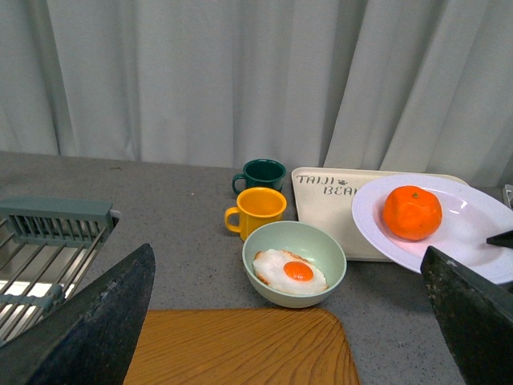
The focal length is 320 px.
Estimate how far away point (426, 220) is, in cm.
42.1
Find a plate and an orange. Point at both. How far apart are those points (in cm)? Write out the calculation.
Plate: pixel (476, 216), depth ~ 45.5 cm
Orange: pixel (412, 208), depth ~ 42.5 cm
Gap in the image plane ~ 10.8 cm
Depth gap = 45.5 - 42.5 = 3.0 cm
Total distance = sqrt(gap in the image plane**2 + depth gap**2) = sqrt(10.8**2 + 3.0**2) = 11.2 cm
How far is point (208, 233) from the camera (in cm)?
52.6
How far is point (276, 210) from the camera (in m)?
0.501
